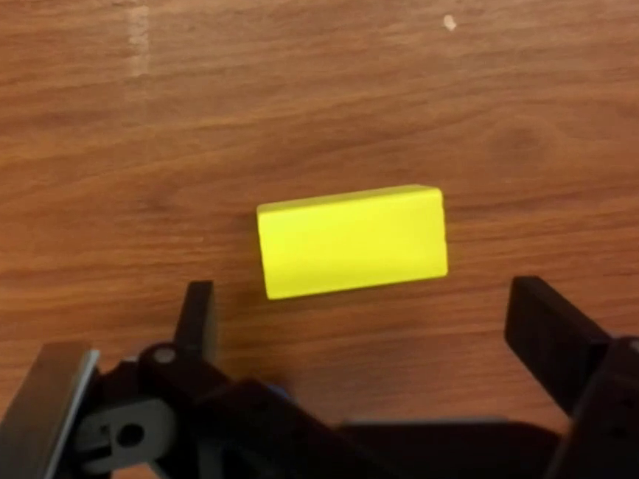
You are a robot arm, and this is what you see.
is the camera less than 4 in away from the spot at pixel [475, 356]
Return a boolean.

False

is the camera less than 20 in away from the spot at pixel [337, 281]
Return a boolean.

True

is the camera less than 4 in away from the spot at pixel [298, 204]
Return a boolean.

False

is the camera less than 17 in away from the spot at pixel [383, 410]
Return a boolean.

True

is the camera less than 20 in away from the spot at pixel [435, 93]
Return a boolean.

True

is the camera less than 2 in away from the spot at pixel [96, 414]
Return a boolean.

False

